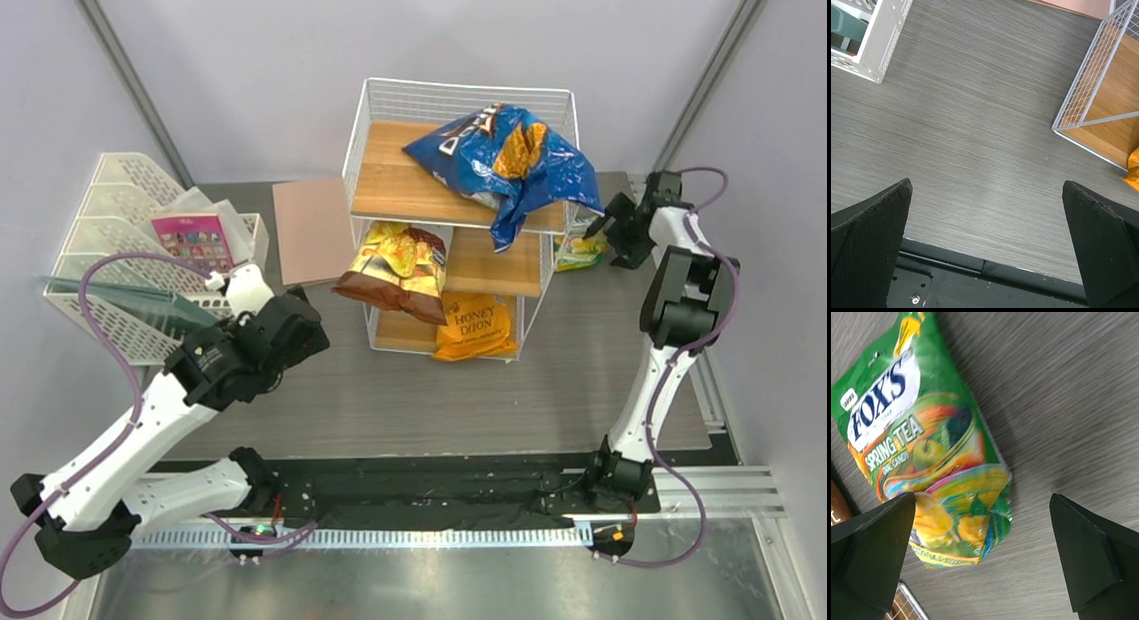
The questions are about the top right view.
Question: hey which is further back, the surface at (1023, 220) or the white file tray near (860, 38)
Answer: The surface at (1023, 220).

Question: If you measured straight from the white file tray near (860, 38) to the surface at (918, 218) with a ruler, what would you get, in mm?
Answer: 234 mm.

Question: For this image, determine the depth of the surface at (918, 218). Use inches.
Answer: 14.1 in.

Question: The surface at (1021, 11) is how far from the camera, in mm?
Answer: 371 mm.

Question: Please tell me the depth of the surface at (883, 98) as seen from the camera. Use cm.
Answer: 34.7 cm.

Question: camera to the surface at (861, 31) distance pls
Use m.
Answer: 0.271 m.

